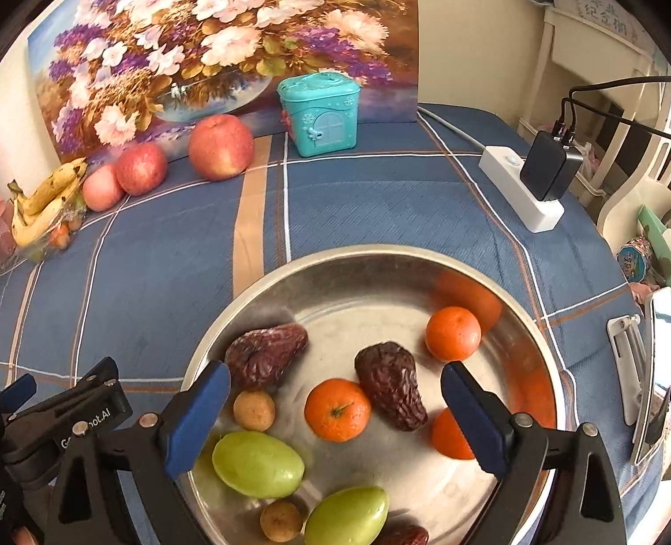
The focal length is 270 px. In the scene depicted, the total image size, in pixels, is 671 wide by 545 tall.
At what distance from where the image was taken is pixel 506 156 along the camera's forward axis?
0.832 ft

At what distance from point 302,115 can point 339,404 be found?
264 mm

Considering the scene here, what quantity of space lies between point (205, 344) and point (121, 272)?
16.8cm

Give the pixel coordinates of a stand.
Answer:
(653, 374)

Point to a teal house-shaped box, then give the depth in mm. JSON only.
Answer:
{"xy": [320, 113], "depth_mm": 251}

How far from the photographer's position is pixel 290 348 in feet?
0.52

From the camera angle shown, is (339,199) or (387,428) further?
(339,199)

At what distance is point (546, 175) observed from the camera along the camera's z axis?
0.620 ft

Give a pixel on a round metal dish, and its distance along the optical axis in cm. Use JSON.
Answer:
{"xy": [335, 259], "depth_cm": 17.5}

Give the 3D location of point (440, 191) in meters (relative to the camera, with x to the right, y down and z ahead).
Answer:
(0.106, -0.083, 0.250)

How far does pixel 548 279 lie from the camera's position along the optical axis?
0.622 ft

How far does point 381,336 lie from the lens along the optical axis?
0.582 ft

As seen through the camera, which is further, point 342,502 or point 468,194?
point 468,194

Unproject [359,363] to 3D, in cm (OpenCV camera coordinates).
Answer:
(1.3, 4.9, 14.1)

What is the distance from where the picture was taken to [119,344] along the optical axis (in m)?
0.18

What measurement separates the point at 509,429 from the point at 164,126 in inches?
17.83

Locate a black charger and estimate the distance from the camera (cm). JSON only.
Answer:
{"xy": [549, 166], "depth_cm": 18.1}

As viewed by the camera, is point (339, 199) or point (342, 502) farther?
point (339, 199)

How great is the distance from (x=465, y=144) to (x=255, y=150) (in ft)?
0.92

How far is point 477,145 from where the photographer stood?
30.2 cm

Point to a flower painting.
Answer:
(203, 52)

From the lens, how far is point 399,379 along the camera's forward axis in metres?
0.13
